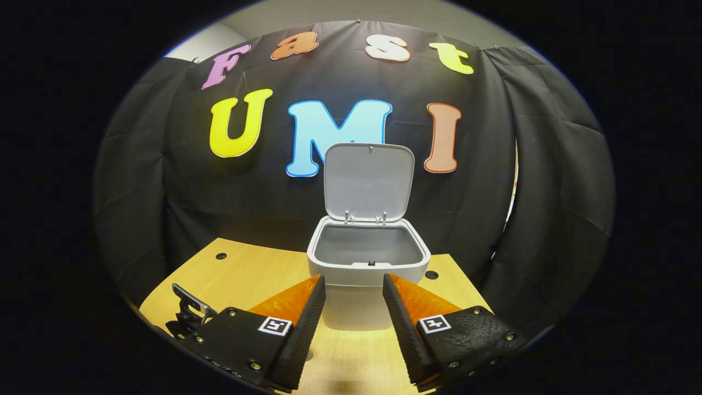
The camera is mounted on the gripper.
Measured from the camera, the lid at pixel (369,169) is 351 millimeters away.
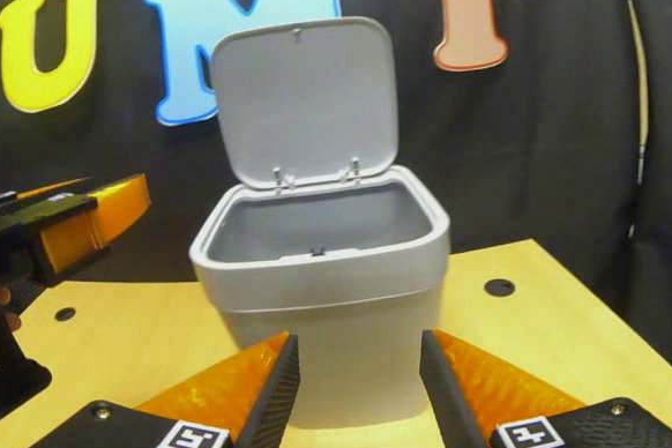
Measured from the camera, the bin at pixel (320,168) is 399 millimeters away.
